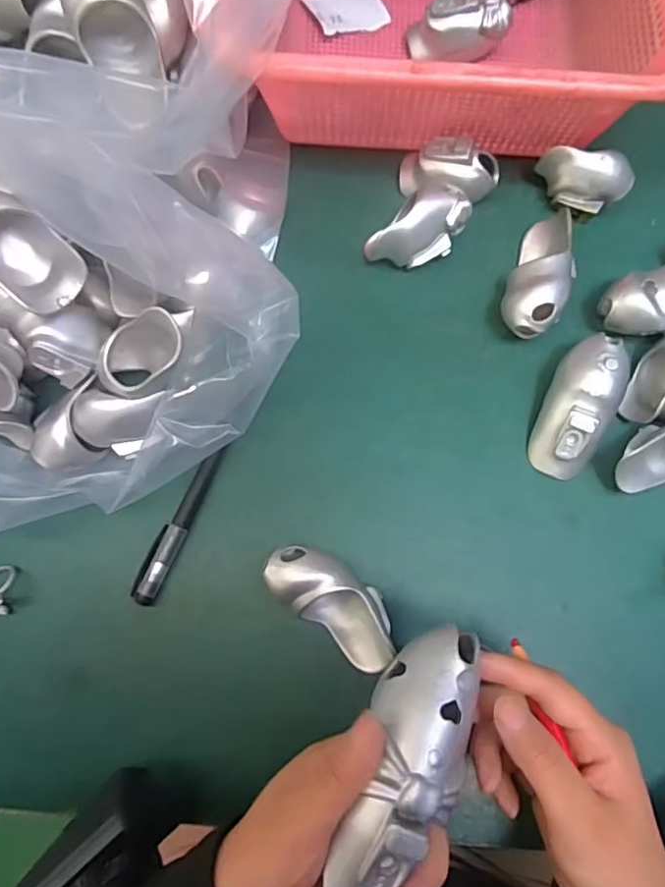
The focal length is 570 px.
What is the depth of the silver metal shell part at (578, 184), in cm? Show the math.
Endpoints: (534, 171), (635, 180)
Physical span ≈ 6.3 cm
Span in the image = √((635 − 534)² + (180 − 171)²) = 101 px
Depth = focal length × physical span / span in the image = 570 × 6.3 / 101 = 35.6 cm
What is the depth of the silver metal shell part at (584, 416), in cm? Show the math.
Endpoints: (610, 336), (550, 477)
Physical span ≈ 8.4 cm
Span in the image = √((610 − 550)² + (477 − 336)²) = 153 px
Depth = focal length × physical span / span in the image = 570 × 8.4 / 153 = 31.3 cm
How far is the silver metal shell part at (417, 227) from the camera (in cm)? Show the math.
Endpoints: (370, 262), (448, 185)
Physical span ≈ 6.4 cm
Span in the image = √((448 − 370)² + (262 − 185)²) = 110 px
Depth = focal length × physical span / span in the image = 570 × 6.4 / 110 = 33.2 cm
